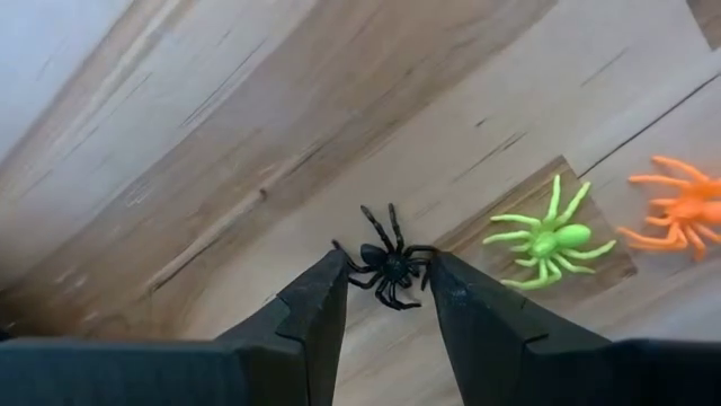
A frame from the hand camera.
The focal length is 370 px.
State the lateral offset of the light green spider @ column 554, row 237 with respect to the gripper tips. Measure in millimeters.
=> Right by 41 millimetres.
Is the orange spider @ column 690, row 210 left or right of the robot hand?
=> Right.
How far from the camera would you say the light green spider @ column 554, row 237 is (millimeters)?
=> ~97 millimetres.
